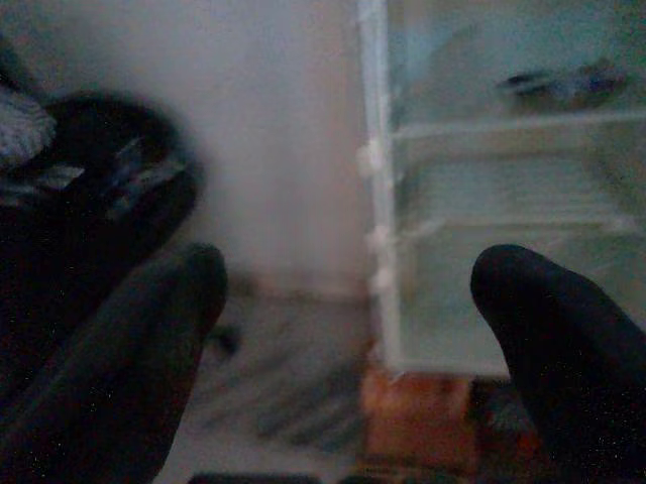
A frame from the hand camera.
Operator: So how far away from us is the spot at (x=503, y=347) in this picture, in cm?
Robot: 9.1 centimeters, roughly.
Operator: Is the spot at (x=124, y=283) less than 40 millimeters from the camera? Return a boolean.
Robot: False
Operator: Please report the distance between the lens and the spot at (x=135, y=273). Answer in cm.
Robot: It's roughly 7.7 centimeters from the lens.
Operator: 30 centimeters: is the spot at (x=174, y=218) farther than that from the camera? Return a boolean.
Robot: True
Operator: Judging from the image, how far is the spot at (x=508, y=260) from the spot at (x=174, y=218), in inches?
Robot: Roughly 33.0 inches.
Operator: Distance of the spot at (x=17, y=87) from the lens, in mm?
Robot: About 799 millimeters from the camera.
